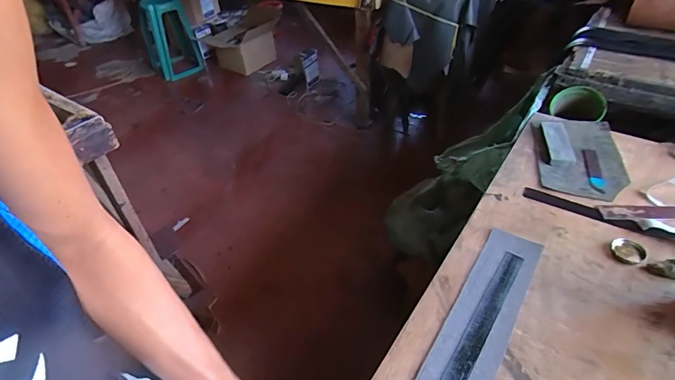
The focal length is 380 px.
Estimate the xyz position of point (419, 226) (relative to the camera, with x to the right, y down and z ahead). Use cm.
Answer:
(29.1, 12.8, 133.3)

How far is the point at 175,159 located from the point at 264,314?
1119 millimetres

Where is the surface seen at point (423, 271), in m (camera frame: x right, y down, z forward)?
(0.295, 0.281, 1.292)

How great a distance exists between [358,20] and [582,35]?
105.8 cm

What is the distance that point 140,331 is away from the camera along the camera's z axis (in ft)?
1.122

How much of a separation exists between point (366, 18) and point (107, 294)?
178.5 centimetres

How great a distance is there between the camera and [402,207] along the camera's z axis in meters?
1.417

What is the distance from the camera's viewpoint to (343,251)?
1554 mm

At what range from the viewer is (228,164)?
2133mm

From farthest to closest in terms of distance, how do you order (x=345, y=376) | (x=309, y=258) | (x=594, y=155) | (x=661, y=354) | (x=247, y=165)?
(x=247, y=165) > (x=309, y=258) > (x=345, y=376) > (x=594, y=155) > (x=661, y=354)

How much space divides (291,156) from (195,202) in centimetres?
61.5

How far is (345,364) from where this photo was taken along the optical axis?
1265mm

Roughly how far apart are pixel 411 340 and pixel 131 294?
0.381m

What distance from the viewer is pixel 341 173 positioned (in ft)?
6.619

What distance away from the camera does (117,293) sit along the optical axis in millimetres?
332

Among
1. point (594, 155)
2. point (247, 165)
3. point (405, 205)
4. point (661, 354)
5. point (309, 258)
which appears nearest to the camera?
point (661, 354)

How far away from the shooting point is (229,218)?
5.955 feet

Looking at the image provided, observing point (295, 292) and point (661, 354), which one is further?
point (295, 292)

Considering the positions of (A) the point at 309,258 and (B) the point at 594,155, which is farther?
(A) the point at 309,258

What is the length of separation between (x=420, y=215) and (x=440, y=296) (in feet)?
2.501

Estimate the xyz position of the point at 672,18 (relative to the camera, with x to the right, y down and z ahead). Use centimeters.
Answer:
(97.0, -49.8, 109.1)

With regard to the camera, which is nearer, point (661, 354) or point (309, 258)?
point (661, 354)

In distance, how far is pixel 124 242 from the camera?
1.147 ft
